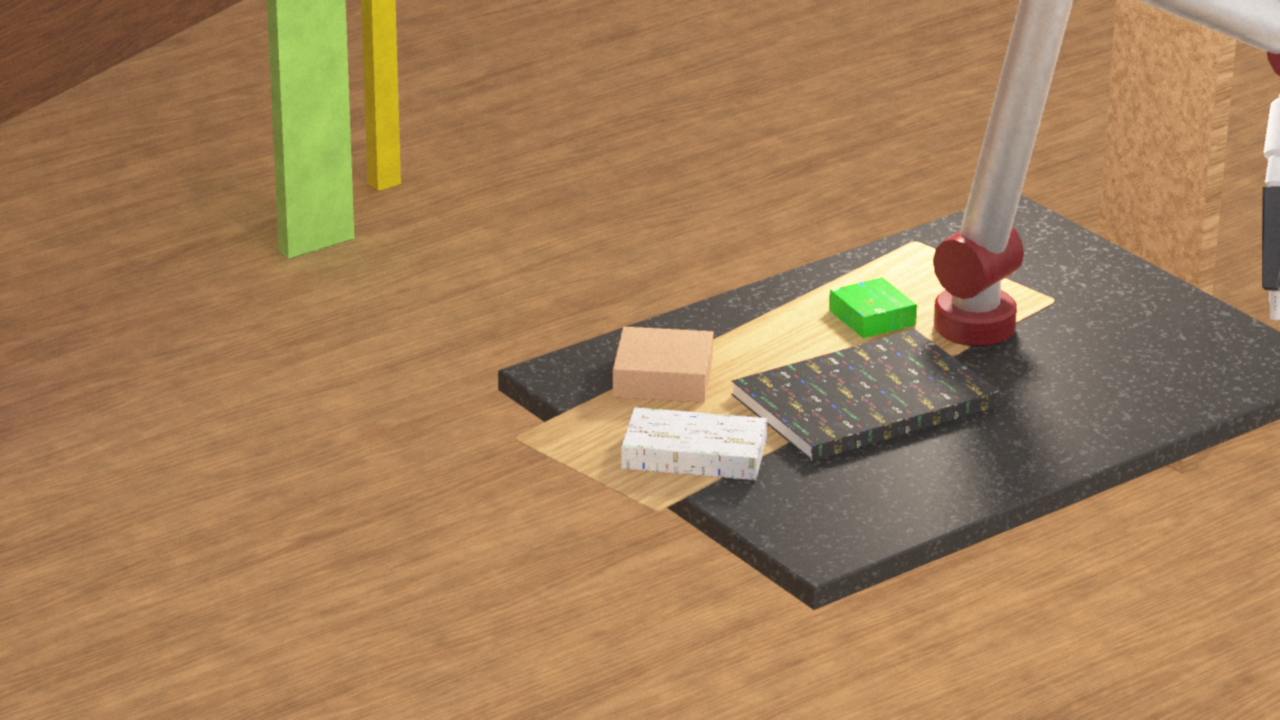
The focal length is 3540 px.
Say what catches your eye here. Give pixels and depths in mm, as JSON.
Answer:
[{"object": "book", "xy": [864, 394], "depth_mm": 3828}]

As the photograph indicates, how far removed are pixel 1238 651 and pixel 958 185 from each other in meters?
1.475

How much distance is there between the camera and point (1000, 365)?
12.885 ft

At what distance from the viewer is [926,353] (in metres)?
3.910

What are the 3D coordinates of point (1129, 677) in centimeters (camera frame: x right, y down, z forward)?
(66.0, 42.8, 477.4)

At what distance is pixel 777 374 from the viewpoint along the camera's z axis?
12.686ft

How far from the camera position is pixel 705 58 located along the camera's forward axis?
6569 mm

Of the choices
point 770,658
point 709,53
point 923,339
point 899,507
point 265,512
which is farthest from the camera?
point 709,53

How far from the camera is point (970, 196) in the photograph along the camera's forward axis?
3.905 m

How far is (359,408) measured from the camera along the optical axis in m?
5.408

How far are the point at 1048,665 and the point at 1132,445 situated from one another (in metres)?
1.075

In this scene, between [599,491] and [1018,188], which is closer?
[1018,188]

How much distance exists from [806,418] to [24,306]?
2.245 meters

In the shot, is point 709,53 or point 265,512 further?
point 709,53

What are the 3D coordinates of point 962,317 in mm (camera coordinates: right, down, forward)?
(360, -47, 3949)

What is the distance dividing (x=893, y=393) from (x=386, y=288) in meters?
2.049

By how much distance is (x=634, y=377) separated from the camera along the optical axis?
12.597 ft

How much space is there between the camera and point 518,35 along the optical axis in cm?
665.8
